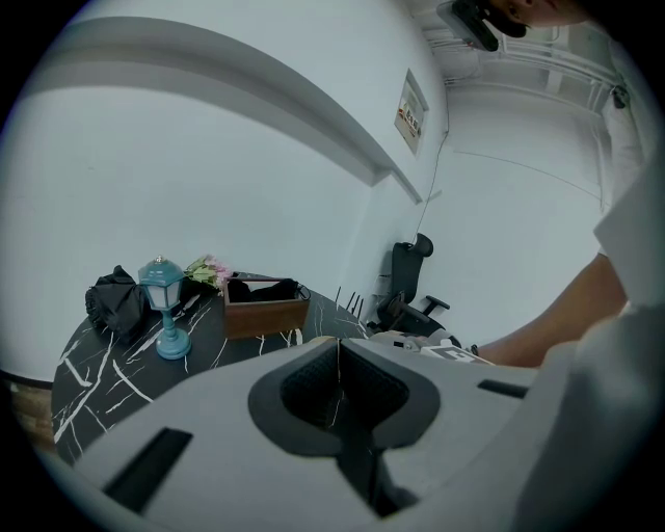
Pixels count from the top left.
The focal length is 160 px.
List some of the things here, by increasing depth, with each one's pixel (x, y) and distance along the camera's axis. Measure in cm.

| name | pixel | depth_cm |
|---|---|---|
| brown wooden box | [242, 320] | 29.7 |
| pink flower bouquet | [207, 269] | 39.0 |
| black cloth | [288, 289] | 40.1 |
| black office chair | [394, 313] | 116.0 |

